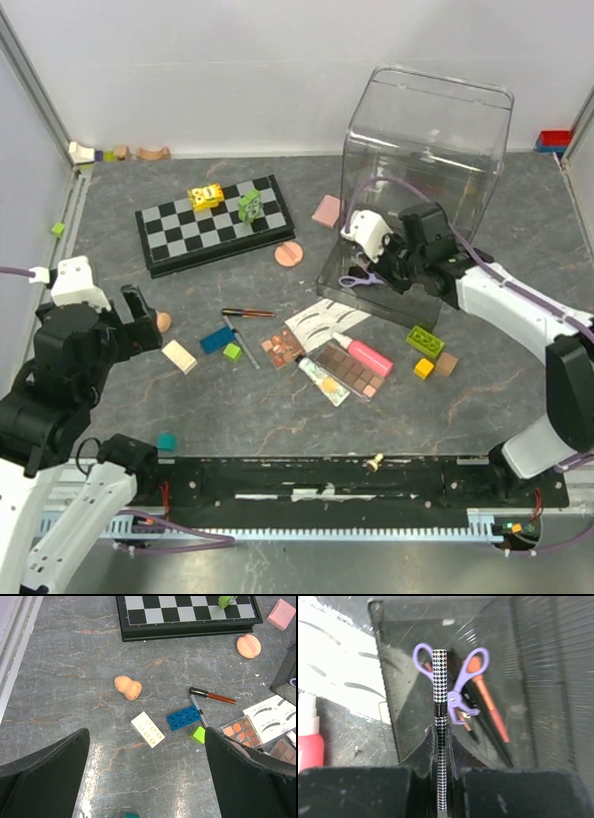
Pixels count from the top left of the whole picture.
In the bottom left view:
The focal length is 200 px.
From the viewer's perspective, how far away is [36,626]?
1.348ft

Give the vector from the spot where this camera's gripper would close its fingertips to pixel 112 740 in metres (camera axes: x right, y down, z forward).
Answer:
(-0.066, 0.044, 0.228)

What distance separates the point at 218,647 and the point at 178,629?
10.8 centimetres

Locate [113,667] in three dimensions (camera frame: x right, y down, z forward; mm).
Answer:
(-72, -80, 411)

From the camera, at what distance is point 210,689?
16.87 inches

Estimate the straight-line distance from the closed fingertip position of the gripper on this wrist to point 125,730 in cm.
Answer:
24.0

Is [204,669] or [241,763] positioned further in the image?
[204,669]

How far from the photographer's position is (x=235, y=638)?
0.467 m

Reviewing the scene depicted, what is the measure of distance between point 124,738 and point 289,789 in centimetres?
33.4

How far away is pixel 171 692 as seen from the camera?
1.362 ft

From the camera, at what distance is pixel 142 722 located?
14.73 inches

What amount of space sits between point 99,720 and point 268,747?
351mm

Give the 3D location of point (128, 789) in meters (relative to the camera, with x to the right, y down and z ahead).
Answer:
(-0.035, 0.148, 0.360)

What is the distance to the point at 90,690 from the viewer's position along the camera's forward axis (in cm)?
39.4

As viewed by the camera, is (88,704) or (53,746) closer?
(53,746)

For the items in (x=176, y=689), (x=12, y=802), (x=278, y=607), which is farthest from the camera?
(x=278, y=607)

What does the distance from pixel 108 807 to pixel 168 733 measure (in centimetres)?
17.1

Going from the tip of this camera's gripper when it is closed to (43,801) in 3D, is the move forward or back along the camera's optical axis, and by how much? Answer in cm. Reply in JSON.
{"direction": "back", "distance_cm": 6.7}

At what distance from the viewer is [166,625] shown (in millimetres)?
409

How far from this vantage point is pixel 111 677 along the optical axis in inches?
15.98

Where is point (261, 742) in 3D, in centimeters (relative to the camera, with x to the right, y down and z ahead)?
(23.7, 7.5, 41.2)

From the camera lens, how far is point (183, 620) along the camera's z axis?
417 millimetres

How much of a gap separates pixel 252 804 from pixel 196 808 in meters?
0.324

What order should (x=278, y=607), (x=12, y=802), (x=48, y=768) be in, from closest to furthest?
(x=12, y=802), (x=48, y=768), (x=278, y=607)

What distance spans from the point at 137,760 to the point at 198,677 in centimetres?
21.7

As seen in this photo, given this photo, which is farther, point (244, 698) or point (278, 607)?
point (278, 607)

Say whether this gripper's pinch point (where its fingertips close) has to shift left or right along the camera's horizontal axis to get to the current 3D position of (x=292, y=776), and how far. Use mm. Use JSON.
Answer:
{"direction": "right", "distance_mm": 47}
